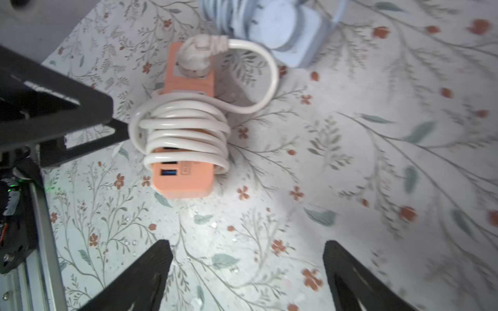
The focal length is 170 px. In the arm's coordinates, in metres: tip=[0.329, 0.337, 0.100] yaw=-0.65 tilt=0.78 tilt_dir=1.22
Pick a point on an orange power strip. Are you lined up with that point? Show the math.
Orange power strip: at (182, 179)
Spot straight below the gripper: (271, 231)
Gap right in the image ≈ -0.066 m
Gap up in the image ≈ 0.042 m
Image right, in the arm's axes = (cos(yaw), sin(yaw)) = (cos(-0.65), sin(-0.65)) = (0.796, -0.605)
Image up, in the arm's axes = (-sin(yaw), cos(yaw)) = (0.605, 0.796)
Move = gap right × image right + gap up × image up = -0.066 × (0.796, -0.605) + 0.042 × (0.605, 0.796) = (-0.027, 0.073) m
Goal = tip + move = (0.329, 0.337) + (-0.027, 0.073) = (0.302, 0.410) m
Distance to move = √((-0.027)² + 0.073²) = 0.078 m
Lined up (within 0.02 m)? 0.078 ≥ 0.02, so no
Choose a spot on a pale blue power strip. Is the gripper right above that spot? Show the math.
Pale blue power strip: at (279, 24)
Spot straight below the gripper: (271, 231)
Gap right in the image ≈ 0.022 m
Gap up in the image ≈ 0.166 m
Image right, in the arm's axes = (cos(yaw), sin(yaw)) = (cos(-0.65), sin(-0.65)) = (0.796, -0.605)
Image up, in the arm's axes = (-sin(yaw), cos(yaw)) = (0.605, 0.796)
Move = gap right × image right + gap up × image up = 0.022 × (0.796, -0.605) + 0.166 × (0.605, 0.796) = (0.118, 0.119) m
Goal = tip + move = (0.329, 0.337) + (0.118, 0.119) = (0.447, 0.456) m
Distance to move = √(0.118² + 0.119²) = 0.168 m
Lined up (within 0.02 m)? 0.168 ≥ 0.02, so no
